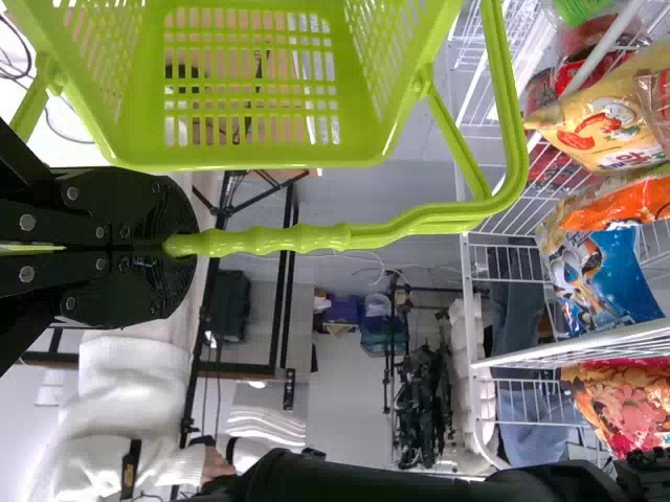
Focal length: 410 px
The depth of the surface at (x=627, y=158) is 47 cm.
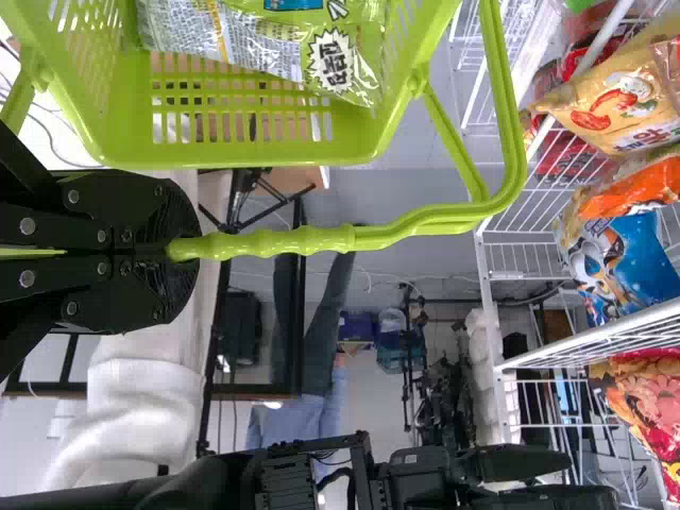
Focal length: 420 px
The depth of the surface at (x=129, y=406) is 106 cm.
